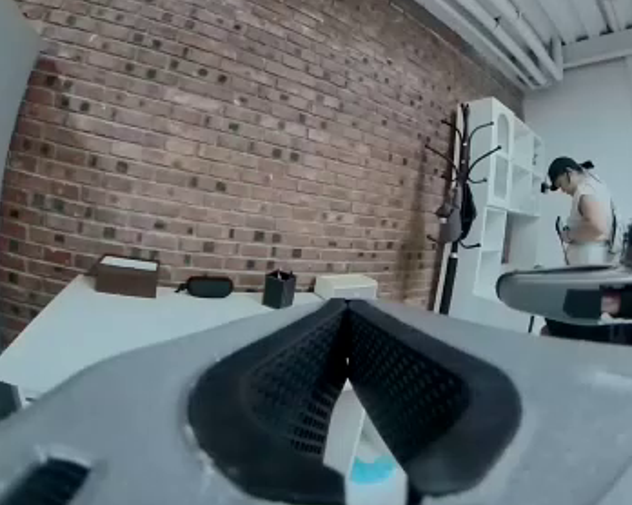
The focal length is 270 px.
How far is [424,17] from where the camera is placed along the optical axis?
4.157 ft

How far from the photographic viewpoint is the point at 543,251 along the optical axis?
186.8 centimetres

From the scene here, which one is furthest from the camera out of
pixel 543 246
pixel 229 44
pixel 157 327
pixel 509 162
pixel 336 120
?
pixel 543 246

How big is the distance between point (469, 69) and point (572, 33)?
1304 millimetres

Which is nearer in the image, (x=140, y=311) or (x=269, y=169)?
(x=140, y=311)

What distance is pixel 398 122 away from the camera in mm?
1338

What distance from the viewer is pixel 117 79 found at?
0.735 m

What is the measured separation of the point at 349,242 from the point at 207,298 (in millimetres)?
689

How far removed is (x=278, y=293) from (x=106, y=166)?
75.0 centimetres

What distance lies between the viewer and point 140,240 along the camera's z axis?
3.063 feet

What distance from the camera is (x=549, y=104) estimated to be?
1.821 metres

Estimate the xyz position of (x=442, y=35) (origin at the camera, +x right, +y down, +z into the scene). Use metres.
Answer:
(0.878, -1.461, 1.370)

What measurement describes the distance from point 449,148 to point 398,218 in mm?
655

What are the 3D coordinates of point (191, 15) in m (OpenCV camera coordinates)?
(-0.524, -0.870, 0.762)

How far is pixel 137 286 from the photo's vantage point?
85.4 centimetres

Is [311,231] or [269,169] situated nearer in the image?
[269,169]

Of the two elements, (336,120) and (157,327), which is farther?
(336,120)

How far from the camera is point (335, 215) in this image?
4.201ft

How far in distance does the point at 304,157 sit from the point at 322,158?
0.091 metres

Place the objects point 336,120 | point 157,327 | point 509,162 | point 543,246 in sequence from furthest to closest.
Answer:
point 543,246
point 509,162
point 336,120
point 157,327

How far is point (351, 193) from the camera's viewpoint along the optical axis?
1295 millimetres

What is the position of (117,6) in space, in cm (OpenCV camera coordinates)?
(-78.4, -82.2, 63.2)

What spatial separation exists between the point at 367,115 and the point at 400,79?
35.9 cm
